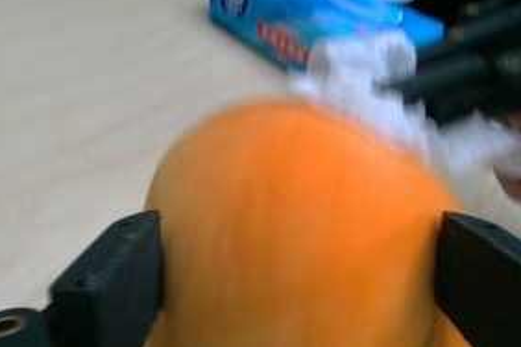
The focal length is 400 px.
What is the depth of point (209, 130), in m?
0.110
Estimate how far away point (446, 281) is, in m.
0.096
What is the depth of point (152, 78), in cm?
30.2
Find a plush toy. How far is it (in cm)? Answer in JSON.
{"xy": [305, 342], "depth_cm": 8.5}
